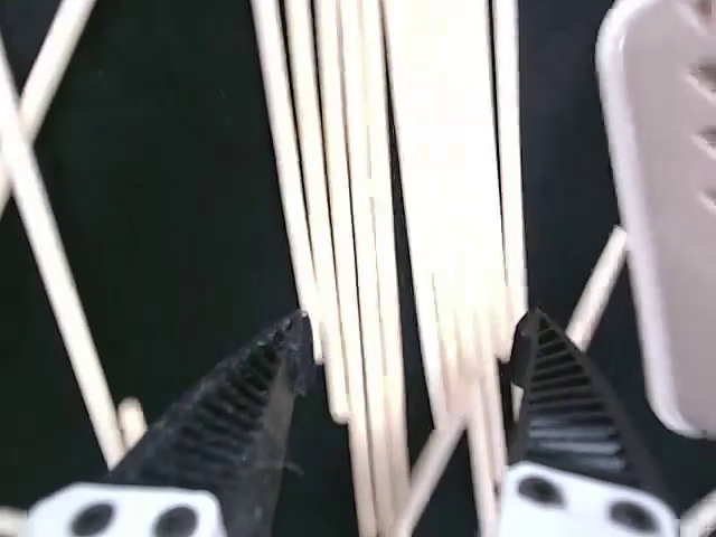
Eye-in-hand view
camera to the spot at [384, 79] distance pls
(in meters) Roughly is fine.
0.14 meters
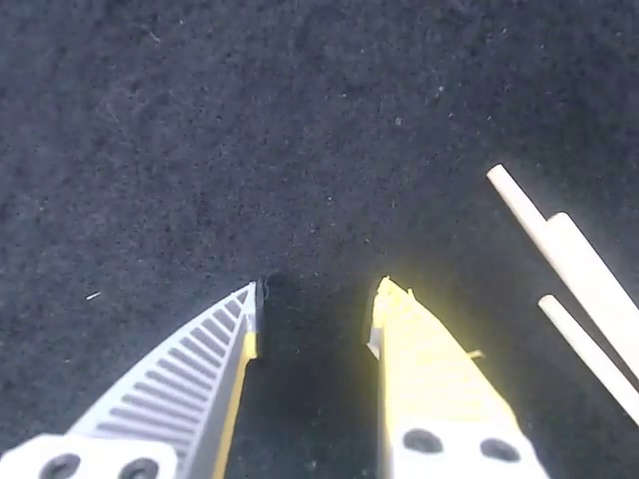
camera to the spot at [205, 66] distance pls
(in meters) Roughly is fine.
0.12 meters
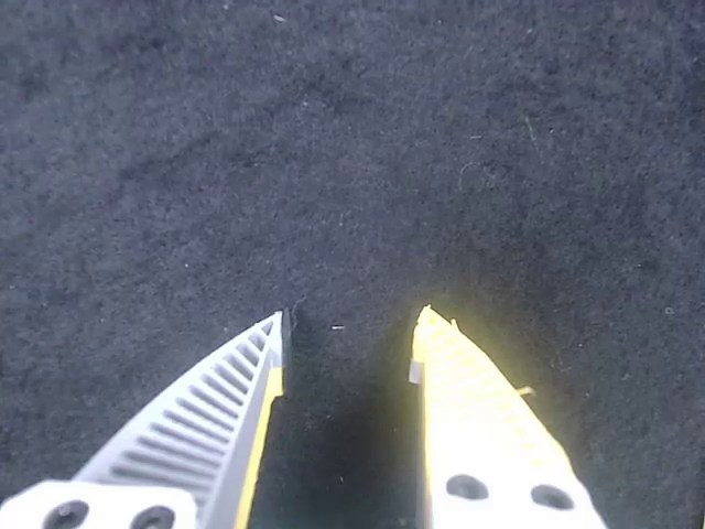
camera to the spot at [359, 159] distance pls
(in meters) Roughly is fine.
0.12 meters
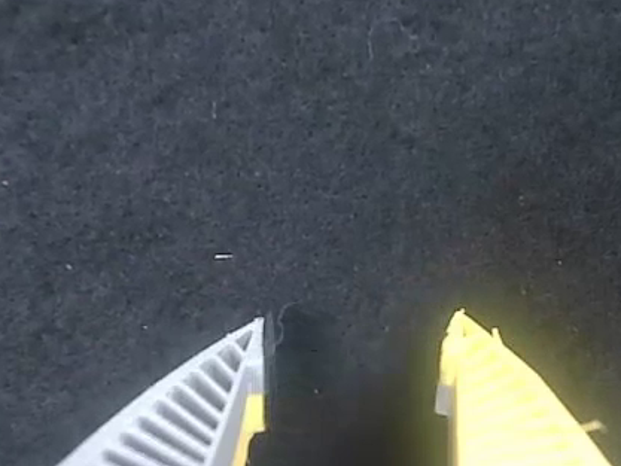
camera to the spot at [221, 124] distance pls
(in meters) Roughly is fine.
0.12 meters
